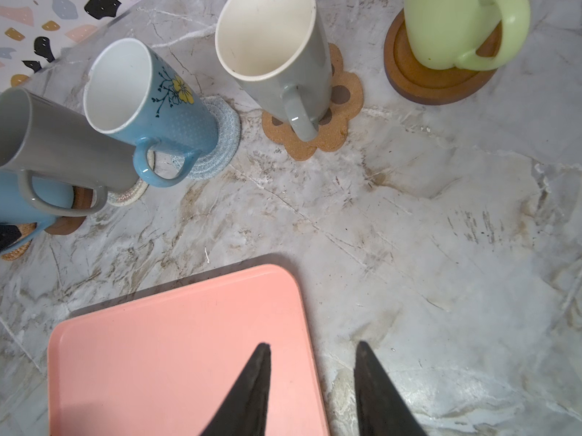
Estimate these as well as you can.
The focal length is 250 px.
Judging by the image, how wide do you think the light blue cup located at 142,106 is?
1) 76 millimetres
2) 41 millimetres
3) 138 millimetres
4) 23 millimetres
1

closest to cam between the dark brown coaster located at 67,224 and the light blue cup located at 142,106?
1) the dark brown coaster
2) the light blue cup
2

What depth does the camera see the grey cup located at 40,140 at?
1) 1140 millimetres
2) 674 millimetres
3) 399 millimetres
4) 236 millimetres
4

